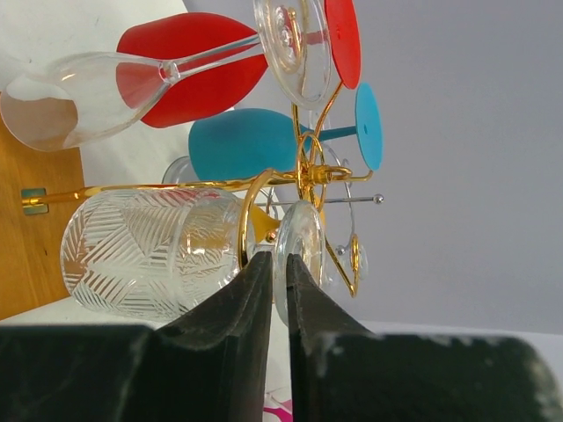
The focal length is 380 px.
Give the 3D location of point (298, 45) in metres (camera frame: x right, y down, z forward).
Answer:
(0.008, -0.079, 0.181)

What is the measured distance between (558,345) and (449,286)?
299mm

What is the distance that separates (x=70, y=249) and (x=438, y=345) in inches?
6.52

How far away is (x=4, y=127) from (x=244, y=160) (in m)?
0.237

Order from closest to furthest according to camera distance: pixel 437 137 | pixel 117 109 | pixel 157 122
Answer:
pixel 117 109, pixel 157 122, pixel 437 137

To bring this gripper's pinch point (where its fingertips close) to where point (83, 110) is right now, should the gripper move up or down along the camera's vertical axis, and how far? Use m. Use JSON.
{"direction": "up", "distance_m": 0.083}

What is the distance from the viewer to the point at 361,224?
87.9 centimetres

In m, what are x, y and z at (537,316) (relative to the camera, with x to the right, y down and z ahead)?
(0.622, 0.258, 0.896)

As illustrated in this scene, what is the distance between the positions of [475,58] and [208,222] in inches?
22.03

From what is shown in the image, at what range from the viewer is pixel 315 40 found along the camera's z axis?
7.64 inches

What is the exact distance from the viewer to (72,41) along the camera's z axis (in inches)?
17.96

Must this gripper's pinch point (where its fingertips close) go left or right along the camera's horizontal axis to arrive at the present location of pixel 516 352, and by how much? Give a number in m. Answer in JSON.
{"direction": "right", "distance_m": 0.020}

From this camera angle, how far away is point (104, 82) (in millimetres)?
234

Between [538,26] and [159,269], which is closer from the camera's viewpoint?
[159,269]

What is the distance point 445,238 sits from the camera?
32.30 inches

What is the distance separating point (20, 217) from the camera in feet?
1.238

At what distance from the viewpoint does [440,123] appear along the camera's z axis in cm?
64.5

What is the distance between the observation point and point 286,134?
1.106 feet

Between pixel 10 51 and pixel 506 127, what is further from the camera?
pixel 506 127

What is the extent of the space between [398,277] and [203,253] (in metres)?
0.894

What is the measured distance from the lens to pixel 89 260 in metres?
0.159

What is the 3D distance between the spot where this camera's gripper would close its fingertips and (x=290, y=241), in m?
0.008

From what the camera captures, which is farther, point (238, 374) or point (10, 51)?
point (10, 51)

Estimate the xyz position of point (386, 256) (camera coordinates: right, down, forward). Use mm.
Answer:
(258, 111, 925)

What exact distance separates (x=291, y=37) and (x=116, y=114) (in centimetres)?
12.8

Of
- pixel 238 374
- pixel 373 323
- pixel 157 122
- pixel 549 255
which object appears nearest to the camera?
pixel 238 374

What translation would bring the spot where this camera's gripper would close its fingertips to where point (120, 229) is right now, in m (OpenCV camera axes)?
(-0.066, -0.011, 0.011)
